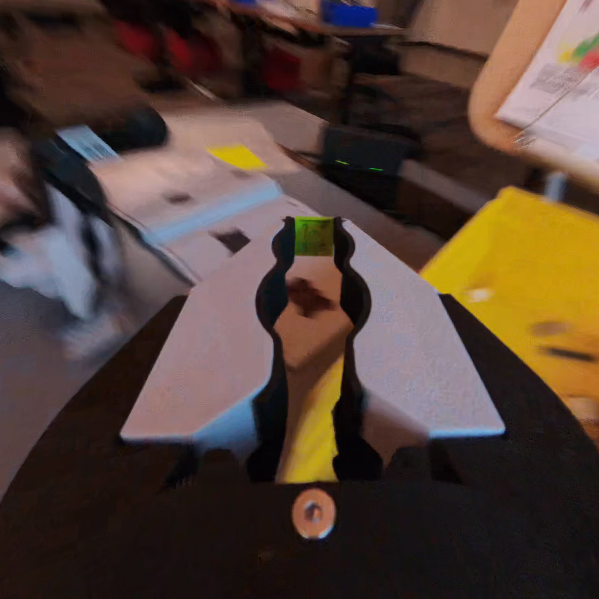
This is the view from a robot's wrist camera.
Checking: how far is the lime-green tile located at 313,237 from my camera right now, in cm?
about 15.0 centimeters
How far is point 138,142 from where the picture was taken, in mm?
about 321 millimeters
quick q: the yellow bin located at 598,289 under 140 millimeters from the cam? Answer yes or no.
no
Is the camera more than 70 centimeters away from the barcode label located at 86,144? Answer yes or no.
no
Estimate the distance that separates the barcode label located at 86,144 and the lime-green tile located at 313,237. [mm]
about 278 millimeters
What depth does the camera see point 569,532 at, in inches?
about 2.1 inches
